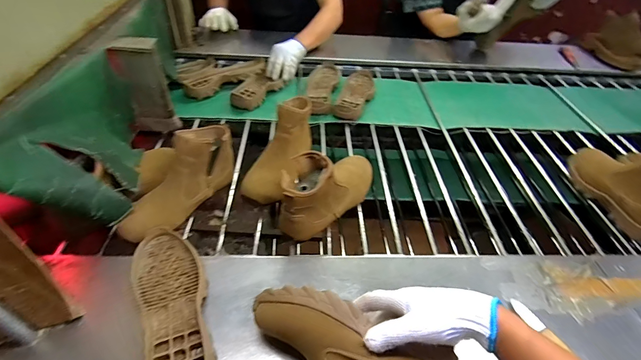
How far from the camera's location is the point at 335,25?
1.247 m

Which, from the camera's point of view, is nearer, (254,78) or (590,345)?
(590,345)

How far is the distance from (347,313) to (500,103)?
0.951 metres

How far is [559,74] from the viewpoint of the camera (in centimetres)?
124.9

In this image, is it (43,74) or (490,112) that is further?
(490,112)

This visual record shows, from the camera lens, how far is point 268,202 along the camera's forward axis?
663mm

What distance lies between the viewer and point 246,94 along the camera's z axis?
970 millimetres

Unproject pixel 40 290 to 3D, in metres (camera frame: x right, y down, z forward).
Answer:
(-0.352, 0.139, 0.417)

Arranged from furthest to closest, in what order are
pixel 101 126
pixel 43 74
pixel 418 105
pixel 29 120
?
pixel 418 105 → pixel 101 126 → pixel 43 74 → pixel 29 120

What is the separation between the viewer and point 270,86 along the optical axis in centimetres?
101.9

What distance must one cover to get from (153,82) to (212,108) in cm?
20.3

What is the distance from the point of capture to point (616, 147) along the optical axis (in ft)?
3.103

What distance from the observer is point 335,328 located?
403 millimetres

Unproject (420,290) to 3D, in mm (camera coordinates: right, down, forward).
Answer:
(126, 140, 420)

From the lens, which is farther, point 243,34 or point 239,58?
point 243,34

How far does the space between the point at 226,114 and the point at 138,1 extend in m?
0.339

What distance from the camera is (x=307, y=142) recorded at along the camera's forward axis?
0.799m

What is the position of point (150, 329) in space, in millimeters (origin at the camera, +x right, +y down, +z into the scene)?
(-233, 205, 455)

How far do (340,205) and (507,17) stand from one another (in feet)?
3.396

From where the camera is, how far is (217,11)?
1197 millimetres

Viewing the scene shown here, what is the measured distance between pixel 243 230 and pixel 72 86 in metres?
0.539

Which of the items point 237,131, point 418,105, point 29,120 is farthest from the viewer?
point 418,105

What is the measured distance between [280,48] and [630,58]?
1347 mm
